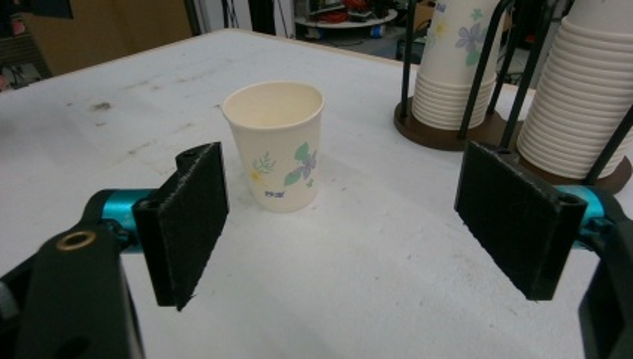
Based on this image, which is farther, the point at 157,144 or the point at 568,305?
the point at 157,144

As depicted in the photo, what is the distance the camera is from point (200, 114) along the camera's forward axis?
1.281 ft

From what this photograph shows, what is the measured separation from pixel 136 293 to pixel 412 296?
169 millimetres

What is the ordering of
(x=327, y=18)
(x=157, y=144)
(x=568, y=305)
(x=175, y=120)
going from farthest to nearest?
(x=327, y=18)
(x=175, y=120)
(x=157, y=144)
(x=568, y=305)

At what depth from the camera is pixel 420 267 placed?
0.207m

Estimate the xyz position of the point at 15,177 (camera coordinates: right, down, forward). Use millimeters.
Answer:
(-285, -2, 306)

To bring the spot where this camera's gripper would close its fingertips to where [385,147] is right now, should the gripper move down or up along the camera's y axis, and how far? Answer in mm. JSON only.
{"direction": "up", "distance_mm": 37}

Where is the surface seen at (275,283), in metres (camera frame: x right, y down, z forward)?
(-0.025, 0.065, 0.203)

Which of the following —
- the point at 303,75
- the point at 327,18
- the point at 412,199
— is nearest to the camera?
the point at 412,199

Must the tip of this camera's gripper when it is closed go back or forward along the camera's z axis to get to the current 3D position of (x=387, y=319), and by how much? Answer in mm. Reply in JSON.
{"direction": "forward", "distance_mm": 69}

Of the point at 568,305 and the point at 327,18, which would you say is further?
the point at 327,18

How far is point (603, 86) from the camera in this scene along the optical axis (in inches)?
8.34

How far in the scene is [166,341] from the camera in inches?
6.95

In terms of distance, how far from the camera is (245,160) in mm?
226

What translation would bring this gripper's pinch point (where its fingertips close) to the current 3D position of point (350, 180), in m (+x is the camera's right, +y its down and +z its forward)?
(0.020, -0.006, 0.166)

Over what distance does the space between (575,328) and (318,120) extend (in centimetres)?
18.7

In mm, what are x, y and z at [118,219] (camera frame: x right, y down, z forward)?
(-44, 9, 72)

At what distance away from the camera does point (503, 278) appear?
0.197 metres

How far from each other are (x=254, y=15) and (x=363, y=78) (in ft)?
4.007

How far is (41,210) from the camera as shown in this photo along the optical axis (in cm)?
26.7

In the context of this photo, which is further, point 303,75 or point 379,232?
point 303,75

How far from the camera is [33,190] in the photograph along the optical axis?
11.35 inches

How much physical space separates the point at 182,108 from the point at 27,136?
17.2cm

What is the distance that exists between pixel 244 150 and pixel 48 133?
0.305 m

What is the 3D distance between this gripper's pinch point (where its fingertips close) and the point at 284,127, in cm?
9.9

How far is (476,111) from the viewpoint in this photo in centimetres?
30.3

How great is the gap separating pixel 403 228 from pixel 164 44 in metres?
2.064
